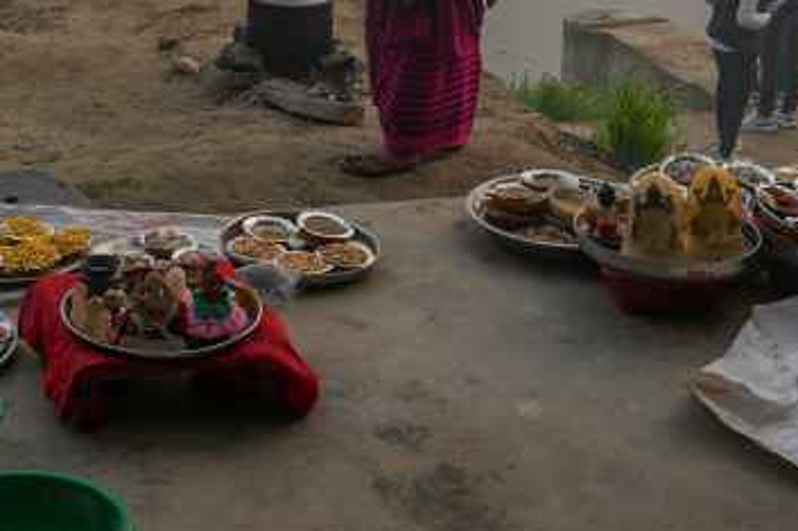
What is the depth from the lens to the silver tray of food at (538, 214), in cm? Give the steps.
Opposite edges: (465, 206), (588, 206)
Actual size across the view ≈ 36.0 cm
Apparent size = 588 - 465 = 123 px
Focal length ≈ 1530 px
Distance from the camera = focal length × actual size / apparent size = 1530 × 36.0 / 123 = 447.8 cm
